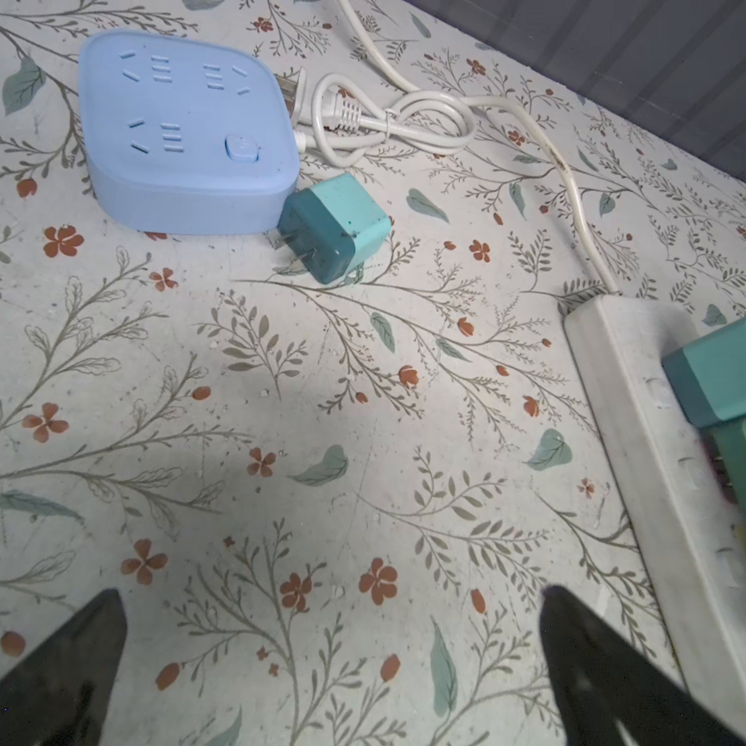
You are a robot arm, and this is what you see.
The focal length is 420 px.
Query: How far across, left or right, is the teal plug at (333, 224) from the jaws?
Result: 0.3 cm to the right.
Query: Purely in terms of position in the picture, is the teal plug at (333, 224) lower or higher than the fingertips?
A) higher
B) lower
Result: A) higher
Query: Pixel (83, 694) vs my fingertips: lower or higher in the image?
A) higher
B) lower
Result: B) lower
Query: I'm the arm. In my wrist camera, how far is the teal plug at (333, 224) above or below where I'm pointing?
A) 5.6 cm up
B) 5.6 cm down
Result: A) 5.6 cm up
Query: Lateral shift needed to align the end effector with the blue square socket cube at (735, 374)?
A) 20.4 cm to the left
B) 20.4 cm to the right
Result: B) 20.4 cm to the right
